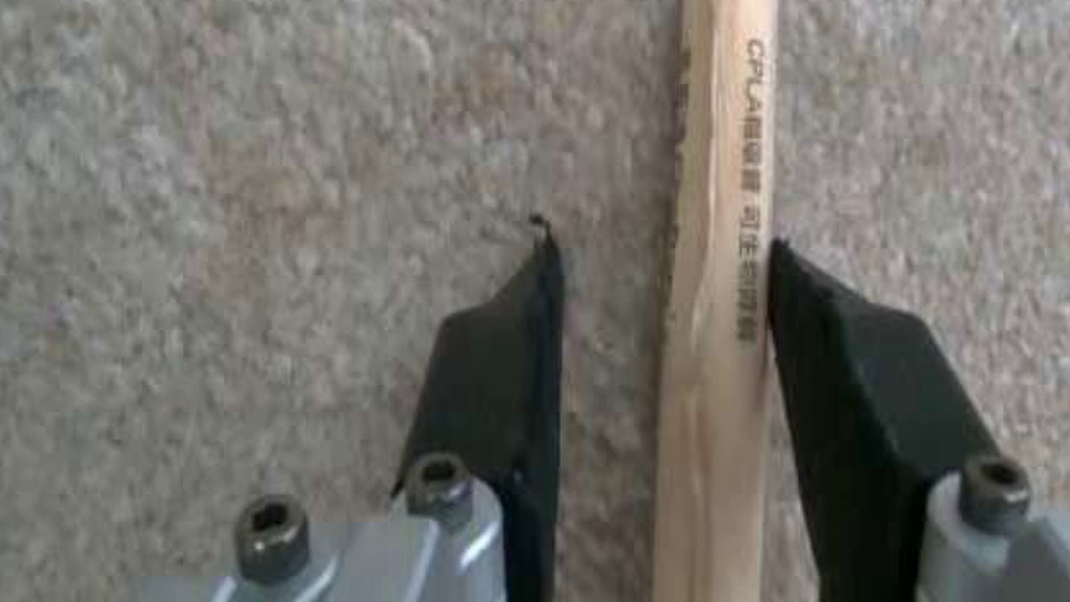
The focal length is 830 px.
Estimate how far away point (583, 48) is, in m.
0.132
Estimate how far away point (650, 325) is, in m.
0.129
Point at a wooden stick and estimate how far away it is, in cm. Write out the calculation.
Location: (717, 212)
Edges: (672, 276), (766, 279)
Apparent size = √((766 - 672)² + (279 - 276)²) = 94 px
Real size ≈ 1.4 cm
Distance = focal length · real size / apparent size = 830 · 1.4 / 94 = 12.4 cm
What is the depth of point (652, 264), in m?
0.130
